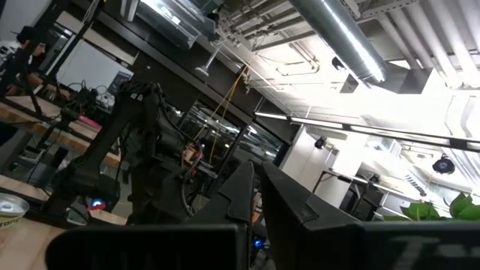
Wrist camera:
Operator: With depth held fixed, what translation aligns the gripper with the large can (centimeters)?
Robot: left 33.3 cm / down 16.2 cm
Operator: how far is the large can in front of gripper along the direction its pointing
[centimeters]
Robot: 19.3 cm
